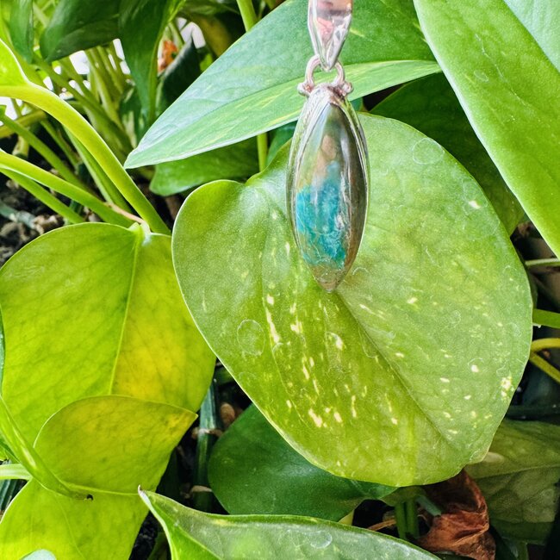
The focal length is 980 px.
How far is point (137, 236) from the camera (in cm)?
22.1
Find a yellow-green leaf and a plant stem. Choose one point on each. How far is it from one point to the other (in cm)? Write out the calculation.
Yellow-green leaf: pixel (270, 536), depth: about 16.7 cm
Plant stem: pixel (206, 449), depth: about 24.9 cm
Offset across the image: about 1.7 cm
Depth offset = 24.9 - 16.7 = 8.2 cm
Straight-line distance = sqrt(offset across the image^2 + depth offset^2) = sqrt(1.7^2 + 8.2^2) = 8.4 cm
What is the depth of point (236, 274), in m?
0.178
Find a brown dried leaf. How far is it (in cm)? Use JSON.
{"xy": [459, 519], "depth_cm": 22.2}
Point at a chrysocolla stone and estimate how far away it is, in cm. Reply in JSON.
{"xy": [328, 186], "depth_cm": 15.6}
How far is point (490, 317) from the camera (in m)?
0.171
